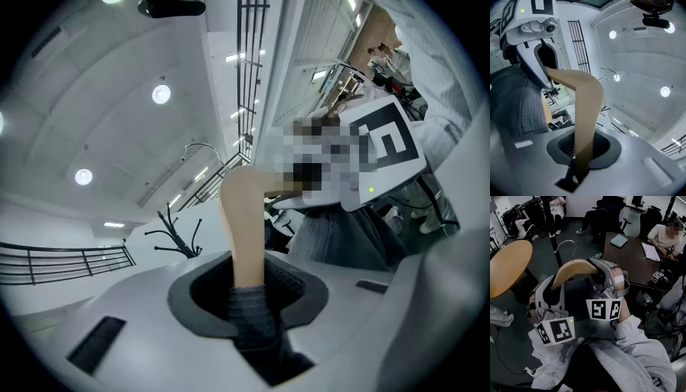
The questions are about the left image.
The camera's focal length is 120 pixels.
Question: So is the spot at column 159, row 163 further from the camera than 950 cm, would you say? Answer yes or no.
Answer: No

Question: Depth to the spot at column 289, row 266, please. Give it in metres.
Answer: 0.072 m

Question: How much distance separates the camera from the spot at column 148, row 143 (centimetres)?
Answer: 338.4 cm

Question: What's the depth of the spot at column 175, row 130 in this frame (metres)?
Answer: 3.936 m

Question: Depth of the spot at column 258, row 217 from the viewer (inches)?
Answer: 4.0 in

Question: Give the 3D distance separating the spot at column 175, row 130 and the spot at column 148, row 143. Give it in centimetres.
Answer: 121.1 cm

